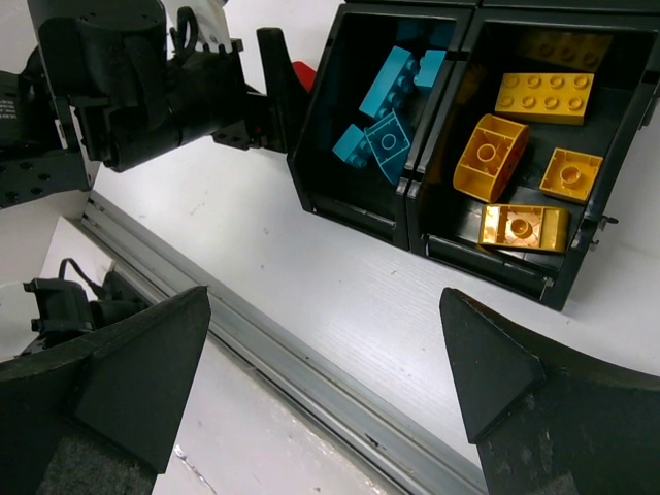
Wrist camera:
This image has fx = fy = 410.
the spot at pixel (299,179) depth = 36.6 centimeters
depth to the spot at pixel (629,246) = 28.4 centimeters
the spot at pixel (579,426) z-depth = 6.3 centimeters
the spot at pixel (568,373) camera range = 7.1 centimeters
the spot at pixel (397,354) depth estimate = 36.7 centimeters
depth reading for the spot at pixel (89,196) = 71.5 centimeters
